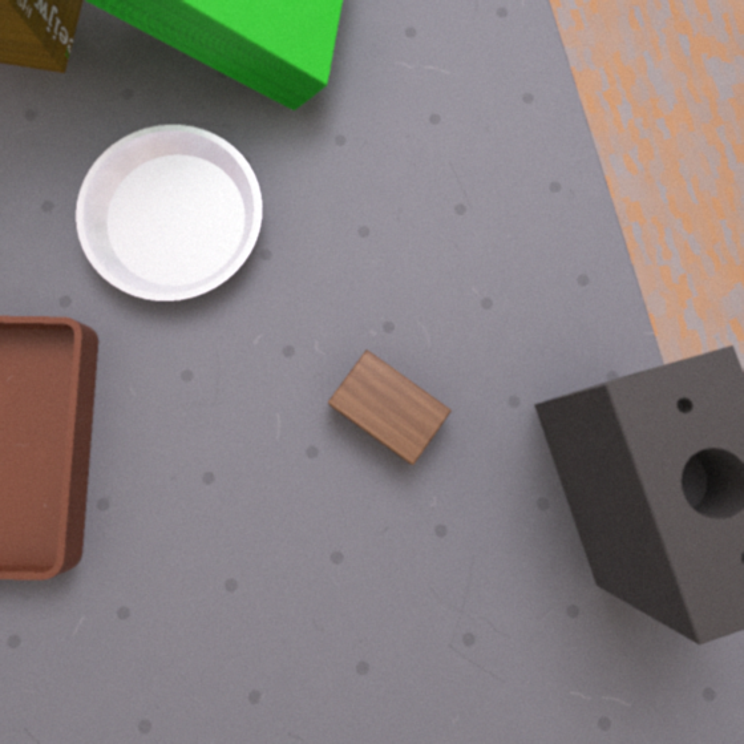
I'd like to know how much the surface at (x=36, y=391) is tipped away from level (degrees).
0
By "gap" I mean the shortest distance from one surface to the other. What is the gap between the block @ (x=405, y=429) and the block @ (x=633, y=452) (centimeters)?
4
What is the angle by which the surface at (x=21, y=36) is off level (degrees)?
90
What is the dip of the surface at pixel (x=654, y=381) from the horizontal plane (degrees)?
0
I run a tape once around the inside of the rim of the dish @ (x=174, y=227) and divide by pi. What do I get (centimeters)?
7
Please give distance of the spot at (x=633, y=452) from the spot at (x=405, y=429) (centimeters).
9
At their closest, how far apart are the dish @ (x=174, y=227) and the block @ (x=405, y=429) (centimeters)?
7
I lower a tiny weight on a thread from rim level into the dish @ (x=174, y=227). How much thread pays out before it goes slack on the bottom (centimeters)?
1
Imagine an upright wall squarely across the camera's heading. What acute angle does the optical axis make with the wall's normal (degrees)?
82
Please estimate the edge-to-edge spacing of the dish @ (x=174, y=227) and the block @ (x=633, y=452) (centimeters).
14
